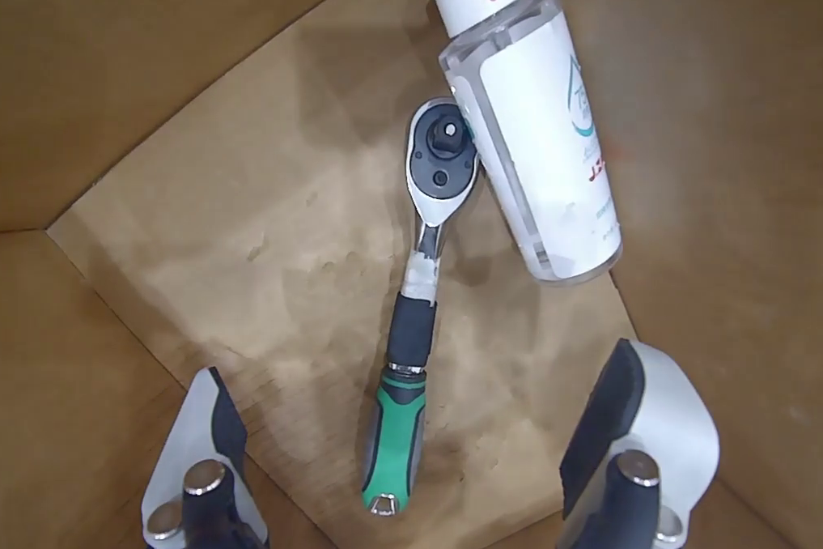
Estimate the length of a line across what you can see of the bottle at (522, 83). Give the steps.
True size ~ 3.8 cm
Endpoints: (457, 103), (579, 67)
Apparent size = sqrt((579 - 457)**2 + (103 - 67)**2) = 127 px
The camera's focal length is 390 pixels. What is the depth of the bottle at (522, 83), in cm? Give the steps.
Depth = focal length * true size / apparent size = 390 * 3.8 / 127 = 11.7 cm
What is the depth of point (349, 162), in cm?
17.2
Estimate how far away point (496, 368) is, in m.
0.21
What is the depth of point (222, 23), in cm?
12.4
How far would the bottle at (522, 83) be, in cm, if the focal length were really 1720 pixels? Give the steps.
Depth = focal length * true size / apparent size = 1720 * 3.8 / 127 = 51.5 cm
